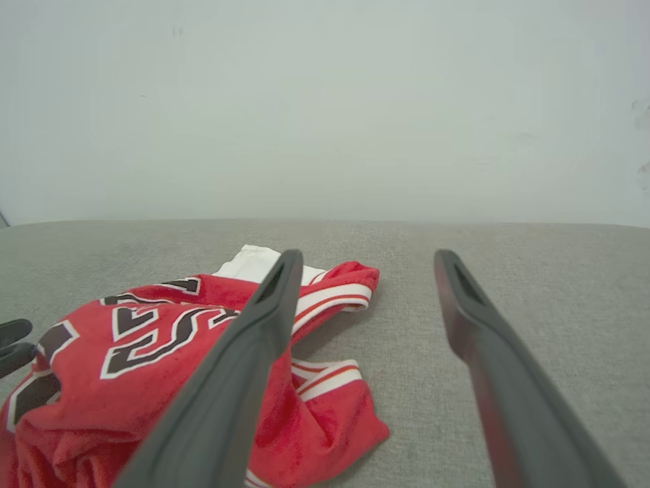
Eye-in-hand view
Along the viewing direction, how far away is the garment located at (x=135, y=339), in cm? 16.9 cm
Depth reading at the surface at (x=201, y=62), in cm? 55.2 cm
How much deeper does the surface at (x=603, y=137) sit in the image than the surface at (x=220, y=388), in cm? 38.3 cm
Estimate how far from the lens the surface at (x=219, y=263) is. Give it in cm. 37.8 cm
What's the distance to the surface at (x=558, y=332) from the camera position, in cm? 23.4 cm
What's the camera depth reading for the surface at (x=447, y=34), in cm? 44.2 cm
